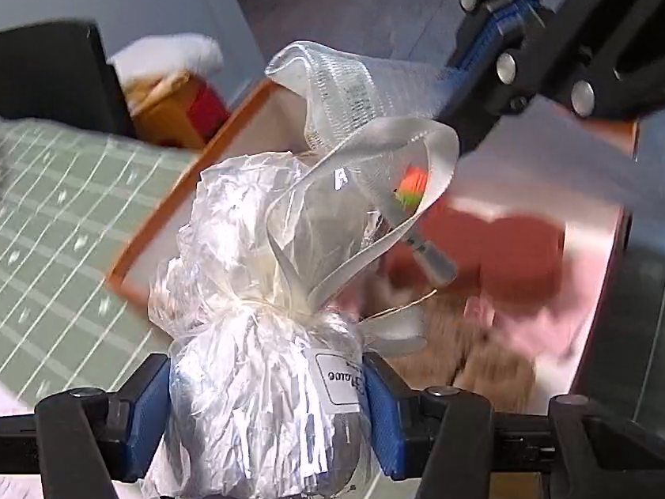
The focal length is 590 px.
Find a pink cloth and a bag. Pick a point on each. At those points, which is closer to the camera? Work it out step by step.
Pink cloth: pixel (550, 332), depth: about 33.5 cm
Bag: pixel (269, 421), depth: about 12.2 cm
Compare the depths: 12.2 < 33.5
Closer to the camera: bag
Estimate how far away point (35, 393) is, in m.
0.49
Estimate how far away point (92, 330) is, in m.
0.52
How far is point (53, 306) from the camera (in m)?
0.56
